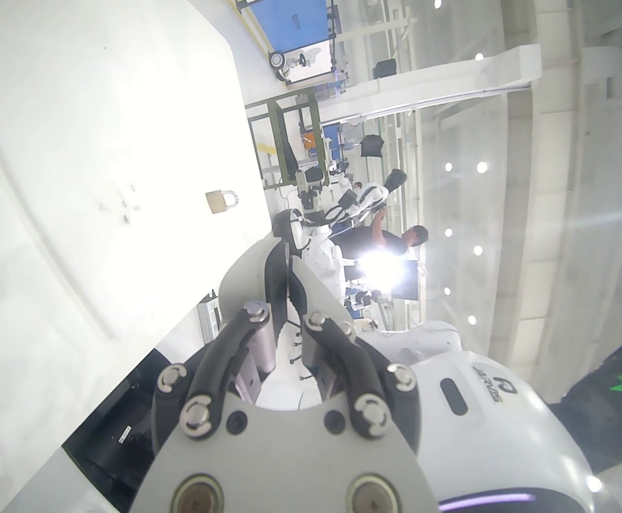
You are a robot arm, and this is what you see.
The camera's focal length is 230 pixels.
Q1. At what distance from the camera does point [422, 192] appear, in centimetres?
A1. 530.9 cm

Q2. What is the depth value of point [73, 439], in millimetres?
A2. 456 mm

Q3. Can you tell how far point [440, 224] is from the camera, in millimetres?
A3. 5250 mm

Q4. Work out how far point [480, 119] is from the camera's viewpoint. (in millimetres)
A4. 3862 mm

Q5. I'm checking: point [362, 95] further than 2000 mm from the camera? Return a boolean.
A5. true

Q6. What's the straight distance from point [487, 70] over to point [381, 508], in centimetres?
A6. 477.5 cm

